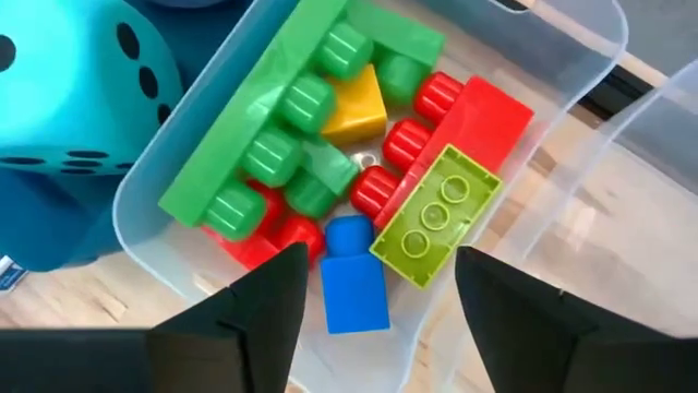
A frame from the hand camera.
Operator: camera to the lime brick near column 436, row 214 distance pls
Measure in m. Reply in plain English.
Robot: The lime brick near column 436, row 214 sits about 0.171 m away.
Operator: how far away is the spot at column 317, row 110 from the camera in this shot
Measure in m. Reply in plain English.
Robot: Depth: 0.165 m.
Operator: I'm trying to tell which is farther from the camera, the spot at column 310, row 93 or the spot at column 584, row 324. Reply in plain English.
Robot: It's the spot at column 310, row 93.
Operator: Distance of the spot at column 356, row 20 from the lens, in m? Reply in plain English.
Robot: Around 0.187 m.
